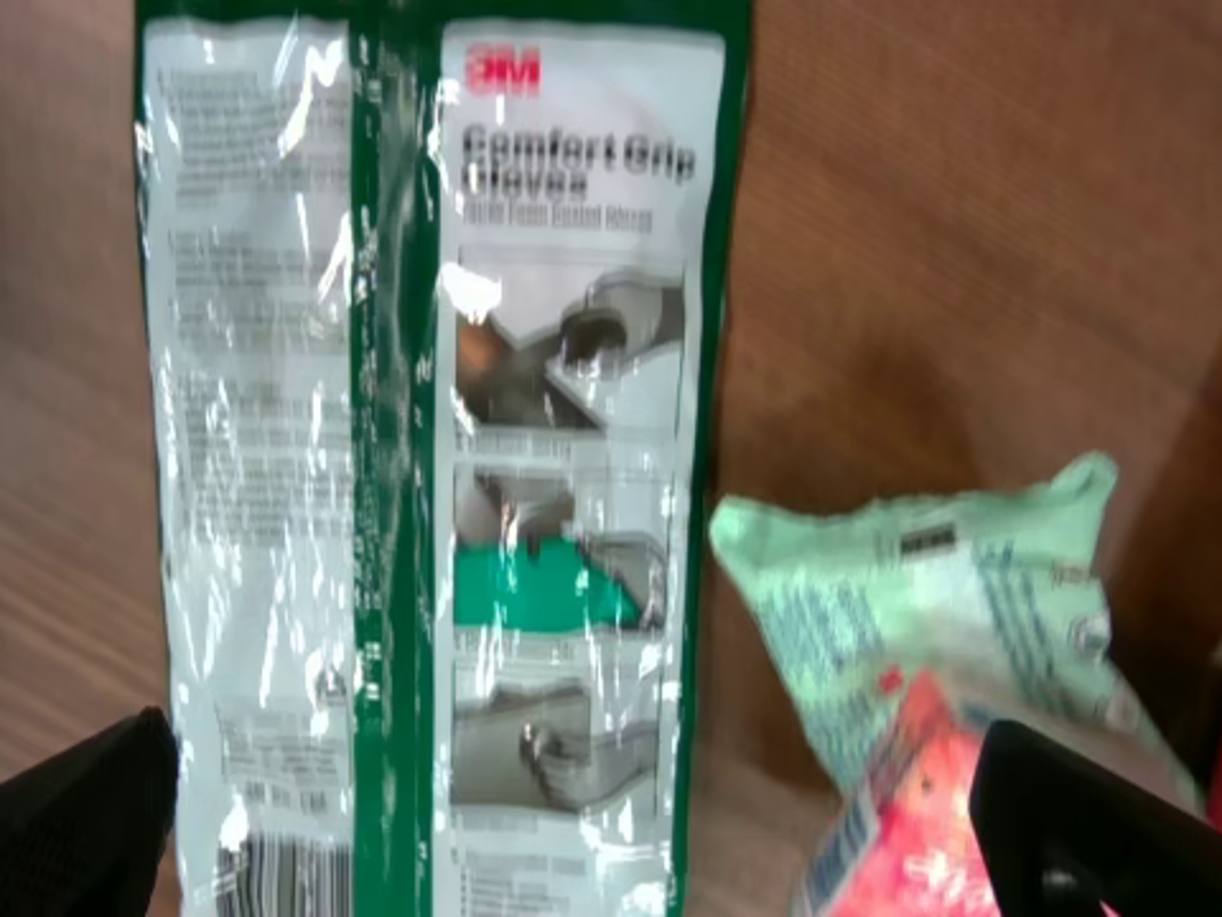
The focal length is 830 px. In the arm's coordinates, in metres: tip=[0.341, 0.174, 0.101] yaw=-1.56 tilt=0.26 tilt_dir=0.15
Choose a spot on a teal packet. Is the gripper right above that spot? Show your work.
Teal packet: pixel (935, 584)
Spot straight below the gripper: (593, 538)
Error right in the picture ≈ 0.067 m
Error up in the picture ≈ -0.001 m
Picture right, in the arm's axes = (cos(yaw), sin(yaw)) = (cos(-1.56), sin(-1.56)) = (0.011, -1.000)
Picture up, in the arm's axes = (-sin(yaw), cos(yaw)) = (1.000, 0.011)
Move = error right * picture right + error up * picture up = 0.067 * (0.011, -1.000) + (-0.001) * (1.000, 0.011) = (0.000, -0.067) m
Goal = tip + move = (0.341, 0.174) + (0.000, -0.067) = (0.341, 0.107) m
Distance to move = sqrt(0.000^2 + (-0.067)^2) = 0.067 m
Lined up (within 0.02 m)? 0.067 >= 0.02, so no
